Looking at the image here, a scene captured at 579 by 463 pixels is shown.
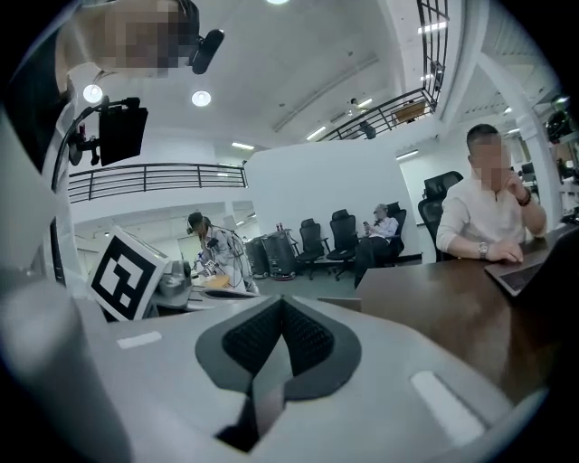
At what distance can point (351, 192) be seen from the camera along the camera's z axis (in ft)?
7.748

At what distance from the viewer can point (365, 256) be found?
1472 mm

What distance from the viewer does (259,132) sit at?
538.7 centimetres

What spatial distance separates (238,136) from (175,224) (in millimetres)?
4694

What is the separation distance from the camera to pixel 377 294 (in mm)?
412

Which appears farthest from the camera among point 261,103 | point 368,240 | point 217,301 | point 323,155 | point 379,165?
point 261,103

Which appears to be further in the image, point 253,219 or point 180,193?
point 253,219

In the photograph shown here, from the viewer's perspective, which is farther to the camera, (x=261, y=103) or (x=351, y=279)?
(x=261, y=103)

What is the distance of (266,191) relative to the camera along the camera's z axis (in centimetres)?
369.3

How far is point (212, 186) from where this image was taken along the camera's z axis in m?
3.775

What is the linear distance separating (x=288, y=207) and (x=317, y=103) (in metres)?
5.206

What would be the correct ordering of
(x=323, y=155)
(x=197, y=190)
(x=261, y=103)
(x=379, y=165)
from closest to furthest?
1. (x=379, y=165)
2. (x=323, y=155)
3. (x=197, y=190)
4. (x=261, y=103)

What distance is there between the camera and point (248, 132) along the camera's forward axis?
5.005 metres

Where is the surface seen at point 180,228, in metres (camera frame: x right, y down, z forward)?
(-4.956, 0.017, 5.323)

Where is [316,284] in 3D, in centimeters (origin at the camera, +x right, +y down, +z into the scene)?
(48.7, 98.9, 225.9)

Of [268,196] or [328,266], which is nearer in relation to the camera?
[328,266]

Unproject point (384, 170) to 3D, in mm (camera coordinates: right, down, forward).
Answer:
(1652, -985, 1948)

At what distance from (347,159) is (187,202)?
4003 millimetres

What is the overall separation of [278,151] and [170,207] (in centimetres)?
319.6

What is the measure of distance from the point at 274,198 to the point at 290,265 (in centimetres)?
177.4

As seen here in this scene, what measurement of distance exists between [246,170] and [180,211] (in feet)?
7.927

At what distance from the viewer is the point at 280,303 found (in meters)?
0.098

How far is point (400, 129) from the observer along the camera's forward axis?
2460mm
